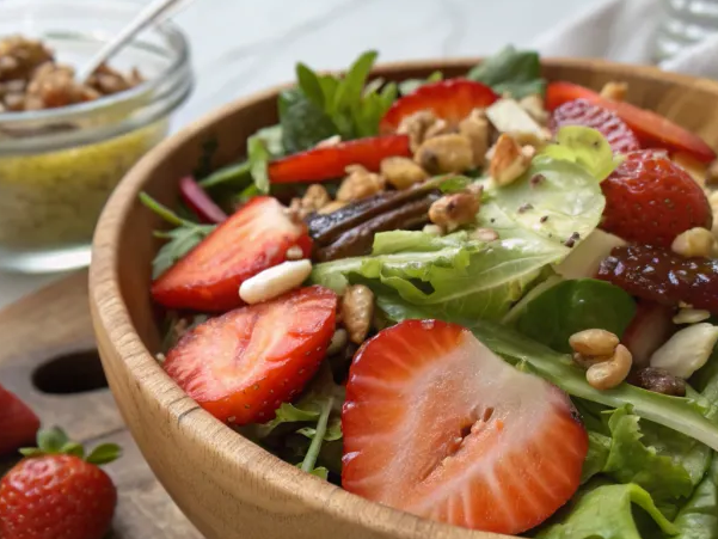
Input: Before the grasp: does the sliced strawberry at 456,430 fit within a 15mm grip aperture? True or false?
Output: False
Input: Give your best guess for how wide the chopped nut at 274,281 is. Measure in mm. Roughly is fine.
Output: 6mm
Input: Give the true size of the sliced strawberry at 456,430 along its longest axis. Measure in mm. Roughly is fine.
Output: 47mm
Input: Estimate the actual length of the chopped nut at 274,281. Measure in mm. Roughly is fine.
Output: 16mm
